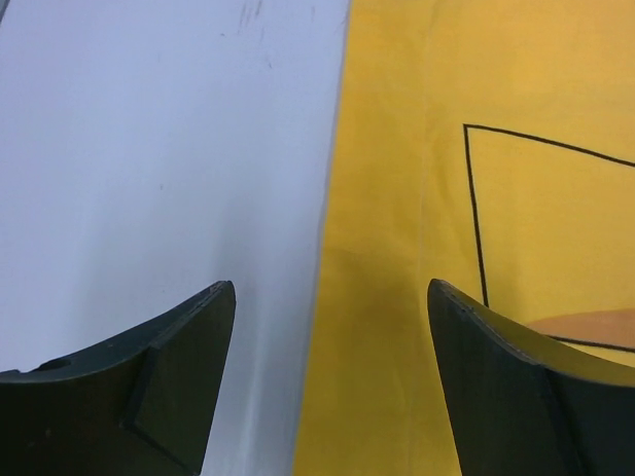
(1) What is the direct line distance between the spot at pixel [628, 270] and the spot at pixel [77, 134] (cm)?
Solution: 27.5 centimeters.
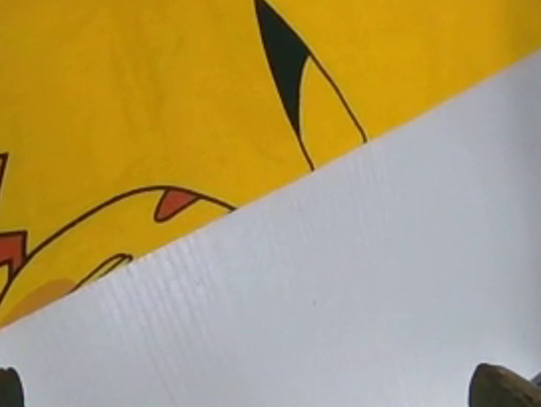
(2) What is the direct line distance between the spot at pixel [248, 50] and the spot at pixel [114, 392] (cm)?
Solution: 14.7 centimeters.
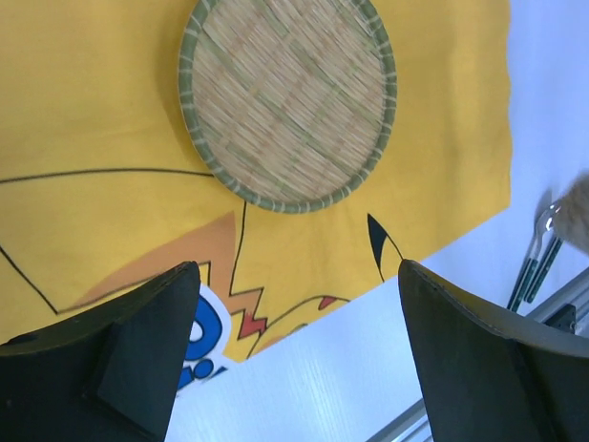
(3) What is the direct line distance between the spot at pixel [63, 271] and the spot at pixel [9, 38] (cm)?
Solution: 13.3 centimeters.
